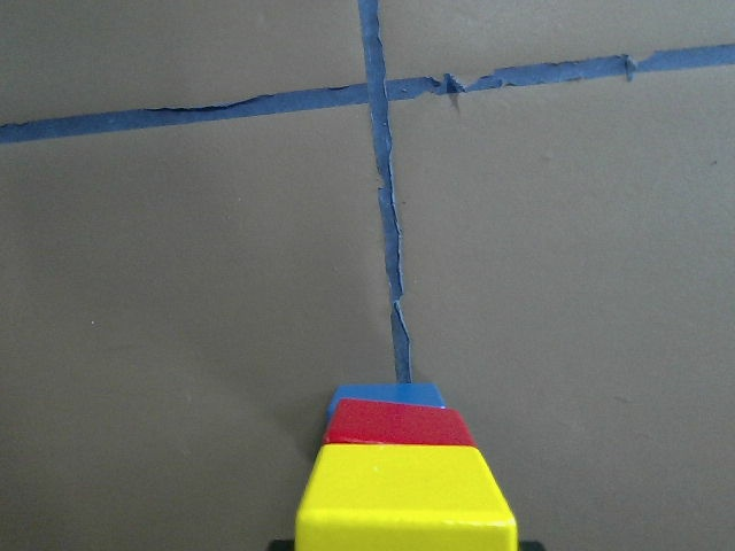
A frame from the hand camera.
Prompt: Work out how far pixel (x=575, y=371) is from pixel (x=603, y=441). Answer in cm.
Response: About 3.8cm

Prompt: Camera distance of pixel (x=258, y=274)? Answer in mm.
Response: About 270mm

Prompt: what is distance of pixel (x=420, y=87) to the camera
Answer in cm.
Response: About 26.7cm

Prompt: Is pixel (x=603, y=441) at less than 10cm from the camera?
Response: Nope

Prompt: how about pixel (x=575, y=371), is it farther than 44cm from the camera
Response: Nope

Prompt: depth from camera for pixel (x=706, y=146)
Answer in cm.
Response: About 26.5cm

